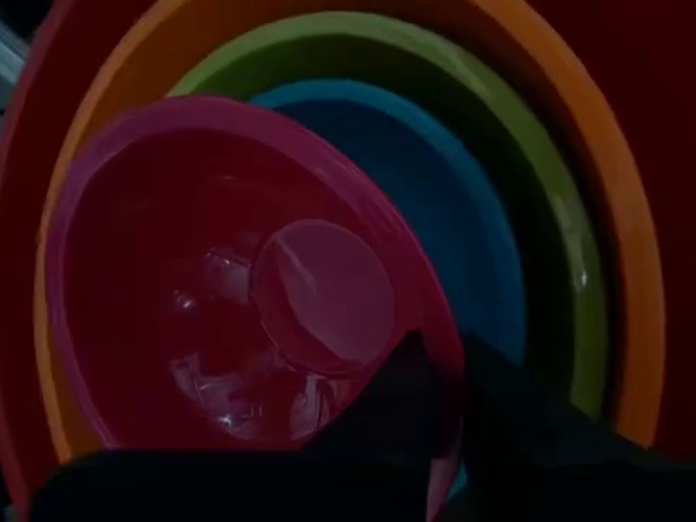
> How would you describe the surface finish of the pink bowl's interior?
The interior is smooth and glossy, with several bright reflections.
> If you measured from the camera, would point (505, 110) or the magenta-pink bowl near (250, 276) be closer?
point (505, 110)
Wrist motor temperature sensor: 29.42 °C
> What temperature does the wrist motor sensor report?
29.42 °C
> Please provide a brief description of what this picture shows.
The picture shows a dimly lit, close view of colourful nested bowls, with dark gripper-like shapes along the bottom edge.
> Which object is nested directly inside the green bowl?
The blue bowl.
